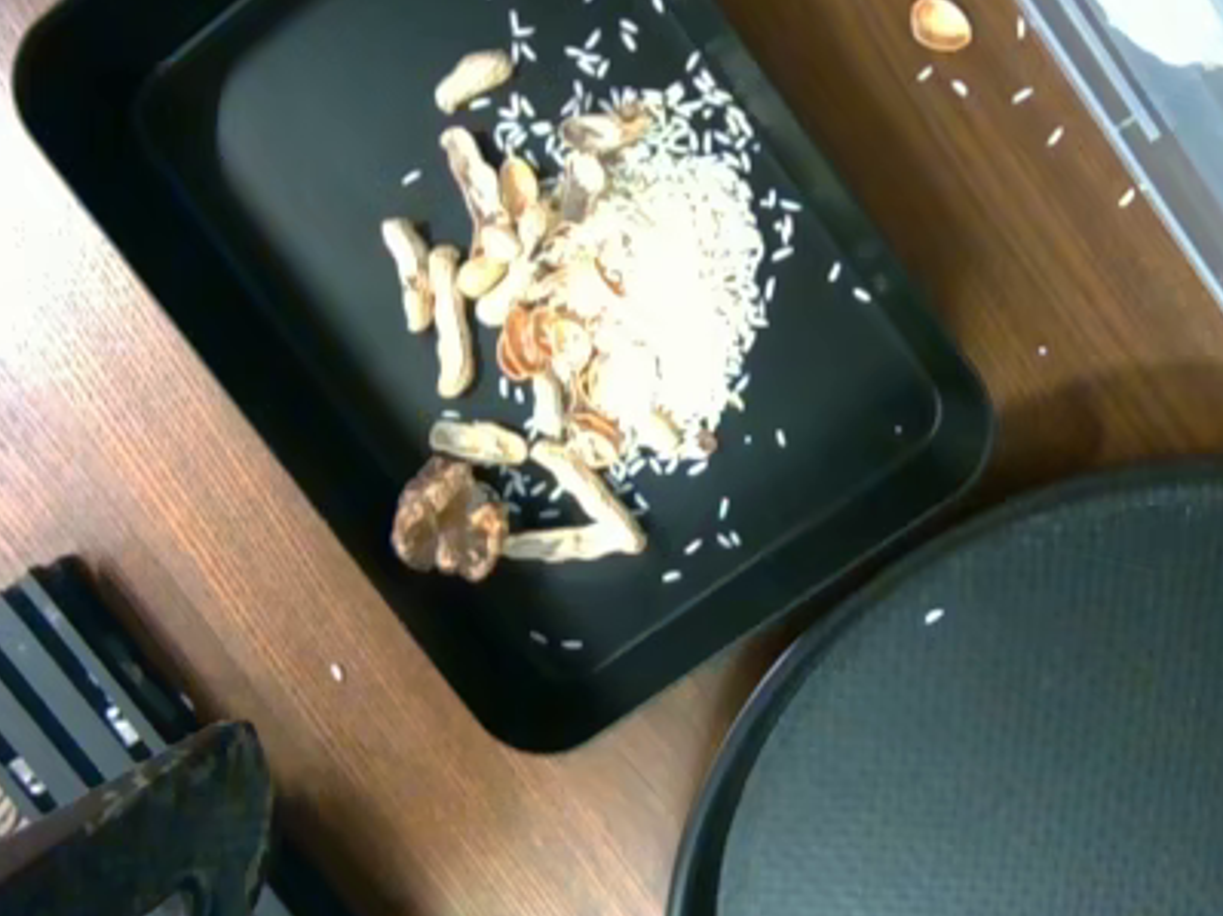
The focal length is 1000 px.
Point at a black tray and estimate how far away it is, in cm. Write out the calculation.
Position in the image: (231, 65)
Edges: (255, 425), (751, 65)
Span in the image = √((751 − 255)² + (425 − 65)²) = 613 px
Physical span ≈ 19.3 cm
Distance = focal length × physical span / span in the image = 1000 × 19.3 / 613 = 31.5 cm
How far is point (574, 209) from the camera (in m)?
0.325
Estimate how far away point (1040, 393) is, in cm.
33.1
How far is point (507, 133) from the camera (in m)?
0.325
